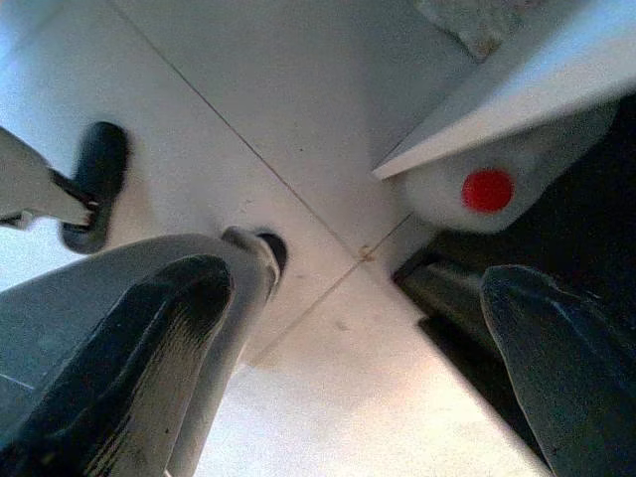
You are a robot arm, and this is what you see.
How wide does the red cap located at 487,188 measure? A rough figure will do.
5 cm
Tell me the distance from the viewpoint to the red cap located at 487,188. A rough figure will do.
38 cm
